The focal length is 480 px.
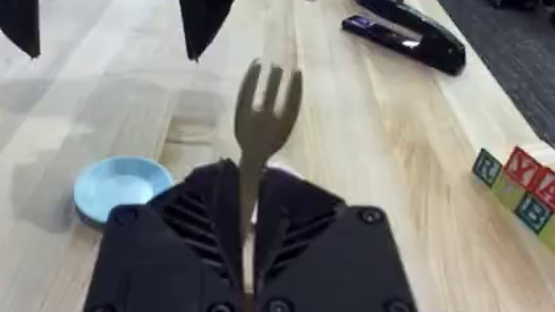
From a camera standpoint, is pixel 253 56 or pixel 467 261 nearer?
pixel 467 261

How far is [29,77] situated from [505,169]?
19.21 inches

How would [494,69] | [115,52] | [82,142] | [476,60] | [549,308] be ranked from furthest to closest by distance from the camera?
1. [494,69]
2. [476,60]
3. [115,52]
4. [82,142]
5. [549,308]

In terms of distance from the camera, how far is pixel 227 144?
0.468 meters

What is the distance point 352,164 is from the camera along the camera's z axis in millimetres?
474

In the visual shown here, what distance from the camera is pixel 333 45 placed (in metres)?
0.683

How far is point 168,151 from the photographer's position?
447mm

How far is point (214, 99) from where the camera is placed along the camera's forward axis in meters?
0.528

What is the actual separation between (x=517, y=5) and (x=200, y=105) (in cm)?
401.3

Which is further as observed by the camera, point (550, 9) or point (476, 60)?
point (550, 9)

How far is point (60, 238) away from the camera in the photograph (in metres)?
0.350

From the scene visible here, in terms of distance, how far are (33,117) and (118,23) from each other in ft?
0.779

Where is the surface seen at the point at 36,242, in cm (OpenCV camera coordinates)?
(-17.6, 6.3, 34.3)

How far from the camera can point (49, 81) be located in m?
0.509

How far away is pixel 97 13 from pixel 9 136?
11.52 inches

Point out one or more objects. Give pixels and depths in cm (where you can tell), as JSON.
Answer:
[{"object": "black stapler", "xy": [407, 24], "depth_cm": 67.7}, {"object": "fork", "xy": [260, 127]}]

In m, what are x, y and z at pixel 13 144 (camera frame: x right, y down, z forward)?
(-0.238, -0.010, 0.420)

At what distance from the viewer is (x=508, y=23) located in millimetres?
3494
